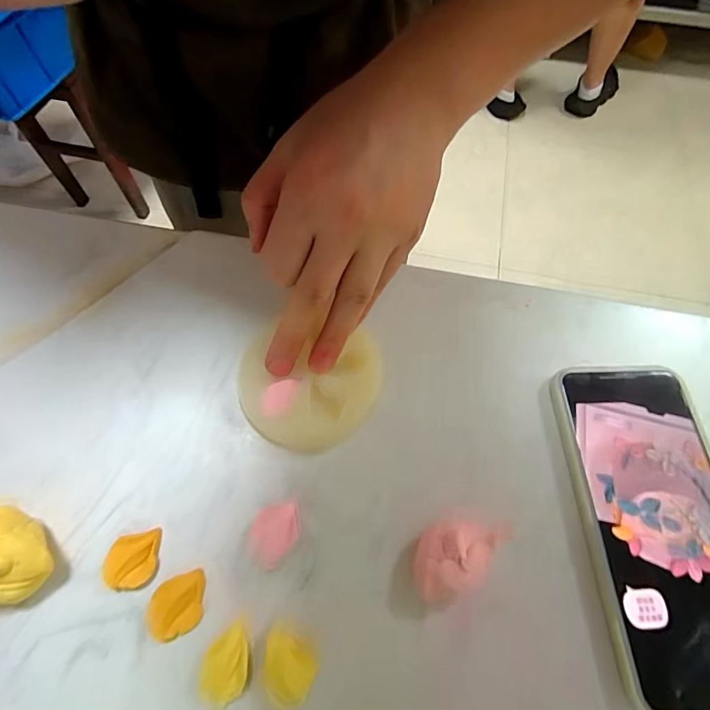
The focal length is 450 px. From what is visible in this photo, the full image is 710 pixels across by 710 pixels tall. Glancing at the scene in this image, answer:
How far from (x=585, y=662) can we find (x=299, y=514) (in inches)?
5.92

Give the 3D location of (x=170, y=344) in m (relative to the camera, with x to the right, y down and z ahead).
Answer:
(-0.118, -0.008, 0.287)

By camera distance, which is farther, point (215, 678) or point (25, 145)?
point (25, 145)

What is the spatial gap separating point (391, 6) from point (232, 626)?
1.727 feet

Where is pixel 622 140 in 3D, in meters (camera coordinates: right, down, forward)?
(1.094, -0.880, 1.737)

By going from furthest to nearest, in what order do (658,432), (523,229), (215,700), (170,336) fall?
(523,229) → (170,336) → (658,432) → (215,700)

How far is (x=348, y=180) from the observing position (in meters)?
0.208

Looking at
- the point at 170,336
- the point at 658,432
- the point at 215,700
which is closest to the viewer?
the point at 215,700

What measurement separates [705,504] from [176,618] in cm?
27.2

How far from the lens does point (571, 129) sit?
1.738 meters

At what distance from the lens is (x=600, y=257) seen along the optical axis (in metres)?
1.436

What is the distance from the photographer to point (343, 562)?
0.236 metres

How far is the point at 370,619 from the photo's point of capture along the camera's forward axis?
22.8 cm

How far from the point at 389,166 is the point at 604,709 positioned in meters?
0.269

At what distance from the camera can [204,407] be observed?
0.269 metres

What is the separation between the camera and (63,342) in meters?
0.287

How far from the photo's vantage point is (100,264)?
1.031 ft

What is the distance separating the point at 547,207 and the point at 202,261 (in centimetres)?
148.0

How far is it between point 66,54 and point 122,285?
1.023 metres

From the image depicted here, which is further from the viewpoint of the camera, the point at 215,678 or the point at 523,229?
the point at 523,229

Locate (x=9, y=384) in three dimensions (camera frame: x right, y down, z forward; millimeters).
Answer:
(-210, 16, 276)

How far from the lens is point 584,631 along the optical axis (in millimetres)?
225
